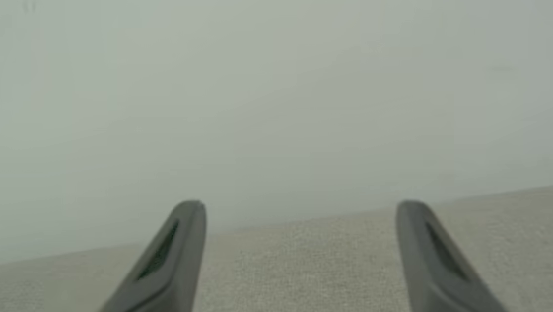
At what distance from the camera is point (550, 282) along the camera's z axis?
11.56 inches

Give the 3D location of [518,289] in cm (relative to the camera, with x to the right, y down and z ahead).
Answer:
(15.3, 8.4, 29.4)

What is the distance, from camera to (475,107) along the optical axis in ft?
1.896

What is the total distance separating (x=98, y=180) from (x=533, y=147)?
580 millimetres

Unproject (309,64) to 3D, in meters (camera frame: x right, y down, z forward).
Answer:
(0.039, -0.109, 0.588)

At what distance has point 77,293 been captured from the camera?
0.414m

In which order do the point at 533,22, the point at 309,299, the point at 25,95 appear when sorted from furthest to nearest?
the point at 25,95 > the point at 533,22 > the point at 309,299

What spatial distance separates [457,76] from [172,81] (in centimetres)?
34.8

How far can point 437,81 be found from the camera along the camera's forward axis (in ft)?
1.881

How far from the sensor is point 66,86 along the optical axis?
0.646 metres

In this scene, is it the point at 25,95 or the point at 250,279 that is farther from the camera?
the point at 25,95

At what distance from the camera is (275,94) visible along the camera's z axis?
60.7 cm

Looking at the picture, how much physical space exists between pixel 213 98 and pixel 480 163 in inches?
13.69

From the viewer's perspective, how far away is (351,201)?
0.643m

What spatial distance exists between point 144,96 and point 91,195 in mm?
178

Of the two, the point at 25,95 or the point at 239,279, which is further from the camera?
the point at 25,95

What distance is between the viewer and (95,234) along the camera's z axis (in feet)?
2.373

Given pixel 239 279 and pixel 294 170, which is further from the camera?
pixel 294 170

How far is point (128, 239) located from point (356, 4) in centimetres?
45.6

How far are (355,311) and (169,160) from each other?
41.5cm

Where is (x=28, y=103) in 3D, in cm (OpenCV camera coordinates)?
(-33.4, -7.1, 66.3)

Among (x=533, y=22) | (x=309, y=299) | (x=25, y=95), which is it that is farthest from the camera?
(x=25, y=95)

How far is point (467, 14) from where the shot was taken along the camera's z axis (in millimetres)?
544
